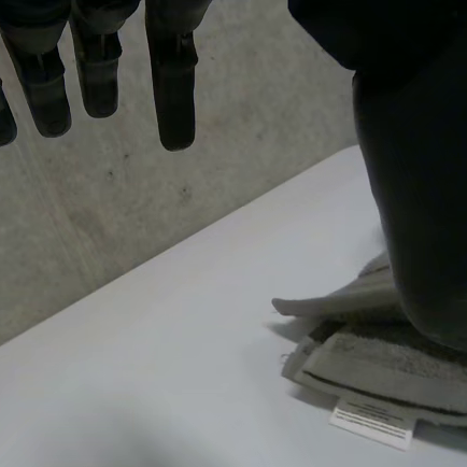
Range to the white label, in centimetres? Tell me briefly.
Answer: The camera sees the white label at a depth of 24.6 cm.
